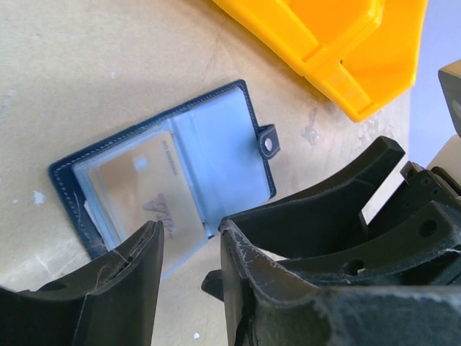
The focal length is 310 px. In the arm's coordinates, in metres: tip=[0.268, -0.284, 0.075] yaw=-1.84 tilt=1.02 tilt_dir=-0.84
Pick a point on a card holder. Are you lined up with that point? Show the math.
Card holder: at (178, 171)
Going straight down, the gripper lands at: (135, 214)
Gap right in the picture ≈ 0.032 m
Gap up in the picture ≈ 0.026 m
Picture right, in the arm's axes = (cos(yaw), sin(yaw)) = (cos(-1.84), sin(-1.84)) = (-0.266, -0.964)
Picture up, in the arm's axes = (-sin(yaw), cos(yaw)) = (0.964, -0.266)
Move = gap right × picture right + gap up × picture up = 0.032 × (-0.266, -0.964) + 0.026 × (0.964, -0.266) = (0.017, -0.038) m
Goal = tip + move = (0.268, -0.284) + (0.017, -0.038) = (0.285, -0.322) m
Length of the move = √(0.017² + (-0.038)²) = 0.042 m
Lined up (within 0.02 m)? 0.042 ≥ 0.02, so no
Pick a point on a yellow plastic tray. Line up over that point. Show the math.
Yellow plastic tray: at (345, 41)
Going straight down, the gripper lands at: (135, 214)
Gap right in the picture ≈ 0.155 m
Gap up in the picture ≈ 0.130 m
Picture right, in the arm's axes = (cos(yaw), sin(yaw)) = (cos(-1.84), sin(-1.84)) = (-0.266, -0.964)
Picture up, in the arm's axes = (-sin(yaw), cos(yaw)) = (0.964, -0.266)
Move = gap right × picture right + gap up × picture up = 0.155 × (-0.266, -0.964) + 0.130 × (0.964, -0.266) = (0.084, -0.184) m
Goal = tip + move = (0.268, -0.284) + (0.084, -0.184) = (0.352, -0.468) m
Length of the move = √(0.084² + (-0.184)²) = 0.202 m
Lined up to begin with (within 0.02 m)? 0.202 ≥ 0.02, so no
